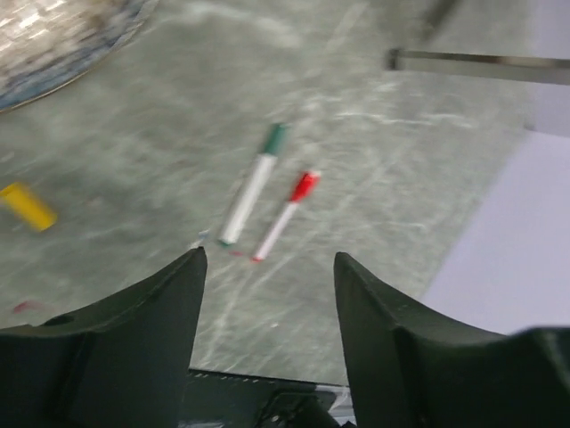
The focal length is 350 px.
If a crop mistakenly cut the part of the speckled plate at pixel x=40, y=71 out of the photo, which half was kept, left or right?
Right
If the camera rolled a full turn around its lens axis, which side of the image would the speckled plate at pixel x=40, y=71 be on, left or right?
Left
